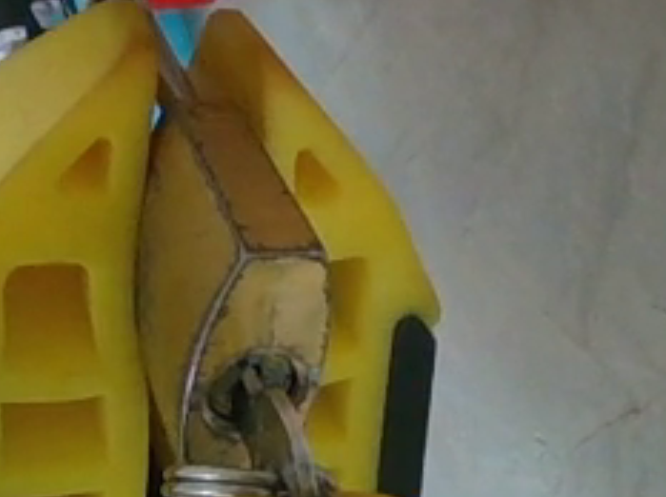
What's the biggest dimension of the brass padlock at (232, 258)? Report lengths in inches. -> 1.3 inches.
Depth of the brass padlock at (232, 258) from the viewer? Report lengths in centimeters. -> 9.2 centimeters, roughly.
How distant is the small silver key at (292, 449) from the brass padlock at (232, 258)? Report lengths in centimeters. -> The distance is about 1.6 centimeters.
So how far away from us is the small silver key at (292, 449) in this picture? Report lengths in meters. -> Maybe 0.090 meters.
